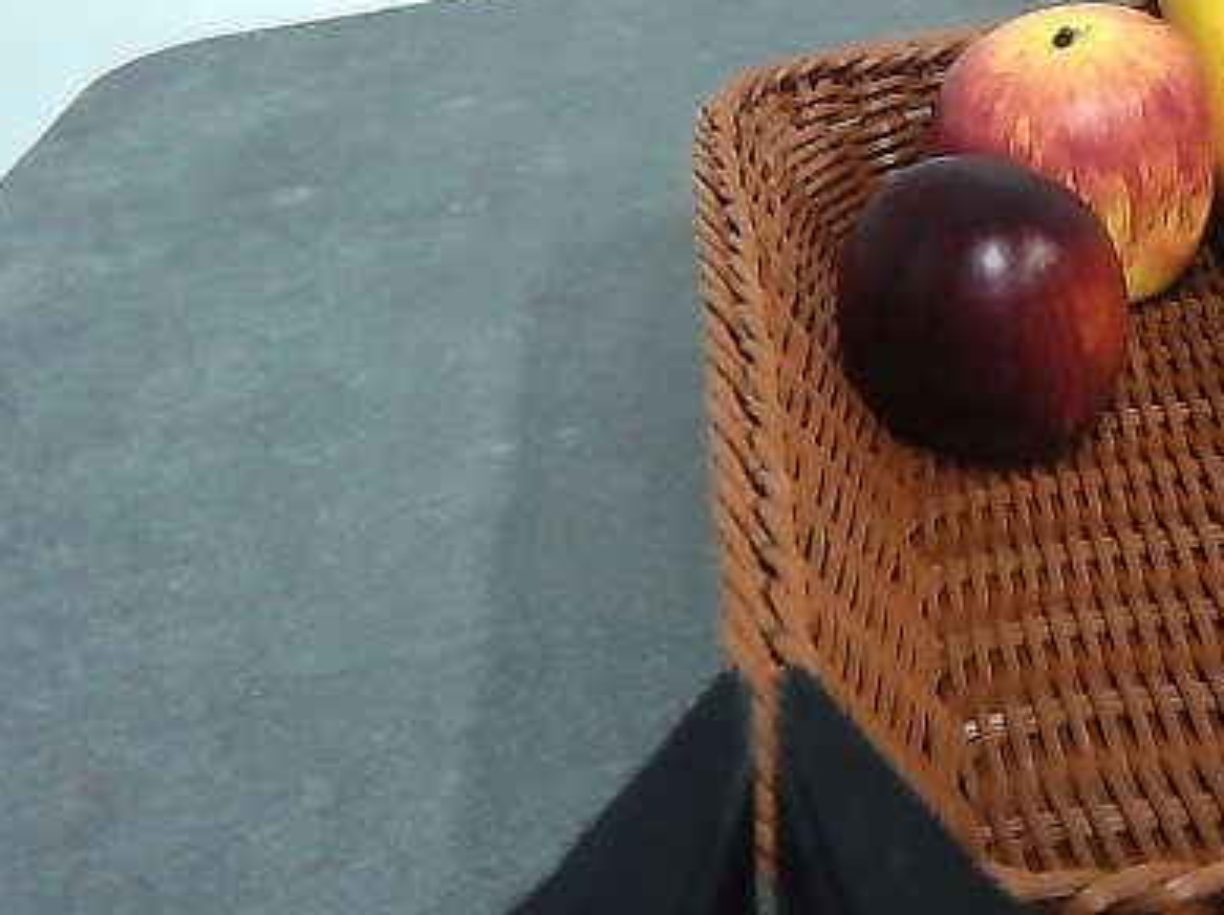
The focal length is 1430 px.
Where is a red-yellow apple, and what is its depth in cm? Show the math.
Location: (1080, 92)
Endpoints: (984, 38), (1209, 204)
Apparent span = sqrt((1209 - 984)^2 + (204 - 38)^2) = 280 px
Physical span: about 6.8 cm
Depth = focal length * physical span / apparent span = 1430 * 6.8 / 280 = 34.7 cm
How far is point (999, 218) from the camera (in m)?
0.299
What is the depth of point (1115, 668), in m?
0.271
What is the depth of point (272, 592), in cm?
33.8
